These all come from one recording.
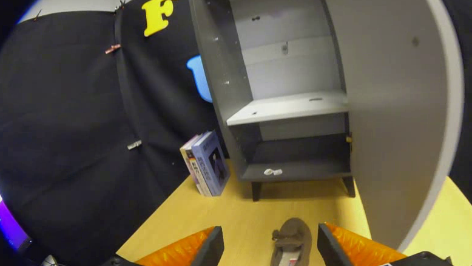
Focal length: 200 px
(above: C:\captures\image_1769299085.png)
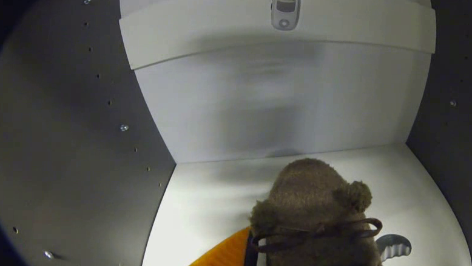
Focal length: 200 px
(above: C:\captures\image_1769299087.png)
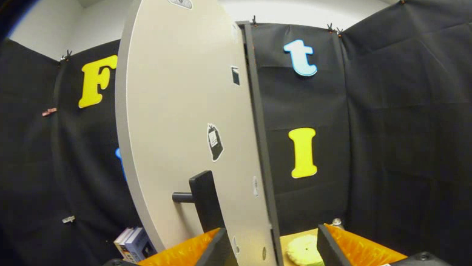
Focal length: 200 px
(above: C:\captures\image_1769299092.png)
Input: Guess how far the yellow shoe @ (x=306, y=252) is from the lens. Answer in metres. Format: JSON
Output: {"answer_m": 0.525}
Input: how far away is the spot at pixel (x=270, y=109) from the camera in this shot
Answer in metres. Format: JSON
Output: {"answer_m": 0.910}
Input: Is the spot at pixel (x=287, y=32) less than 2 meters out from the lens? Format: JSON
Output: {"answer": true}
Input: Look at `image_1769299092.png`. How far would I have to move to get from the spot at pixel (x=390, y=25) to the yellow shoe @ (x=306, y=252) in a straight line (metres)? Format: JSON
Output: {"answer_m": 1.136}
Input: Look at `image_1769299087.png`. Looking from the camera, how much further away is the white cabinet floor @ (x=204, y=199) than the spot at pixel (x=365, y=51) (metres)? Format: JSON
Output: {"answer_m": 0.068}
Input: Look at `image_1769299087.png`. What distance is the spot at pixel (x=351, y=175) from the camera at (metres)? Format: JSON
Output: {"answer_m": 0.200}
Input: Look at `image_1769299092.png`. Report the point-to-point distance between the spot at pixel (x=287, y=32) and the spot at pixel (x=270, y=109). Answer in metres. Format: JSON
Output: {"answer_m": 0.522}
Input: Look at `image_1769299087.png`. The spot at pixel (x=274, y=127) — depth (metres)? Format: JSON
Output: {"answer_m": 0.224}
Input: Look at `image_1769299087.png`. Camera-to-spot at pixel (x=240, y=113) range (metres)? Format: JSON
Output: {"answer_m": 0.216}
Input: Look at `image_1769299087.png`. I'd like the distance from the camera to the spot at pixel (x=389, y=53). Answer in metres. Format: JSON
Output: {"answer_m": 0.144}
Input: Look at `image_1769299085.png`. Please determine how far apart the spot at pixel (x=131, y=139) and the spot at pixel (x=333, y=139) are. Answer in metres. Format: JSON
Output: {"answer_m": 0.996}
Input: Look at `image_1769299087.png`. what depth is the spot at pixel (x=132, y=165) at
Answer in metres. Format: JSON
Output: {"answer_m": 0.189}
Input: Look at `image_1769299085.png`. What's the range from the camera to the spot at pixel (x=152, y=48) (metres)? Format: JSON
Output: {"answer_m": 0.889}
